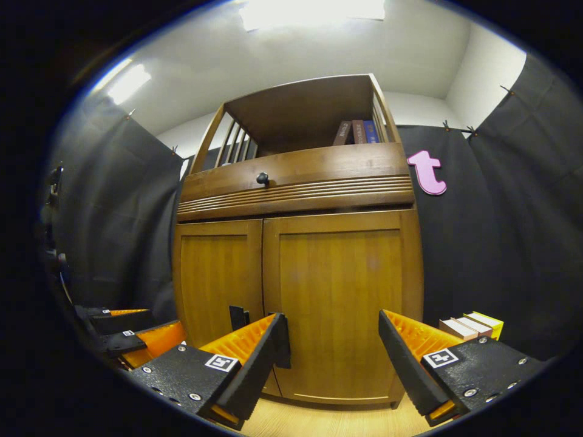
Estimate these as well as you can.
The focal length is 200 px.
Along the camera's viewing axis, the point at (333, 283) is 31 centimeters out.
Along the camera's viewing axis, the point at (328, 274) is 32 centimeters out.
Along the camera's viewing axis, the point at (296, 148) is 88 centimeters out.
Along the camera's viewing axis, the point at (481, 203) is 62 centimeters out.
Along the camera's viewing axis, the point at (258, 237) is 39 centimeters out.
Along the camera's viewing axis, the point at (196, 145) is 178 centimeters out.
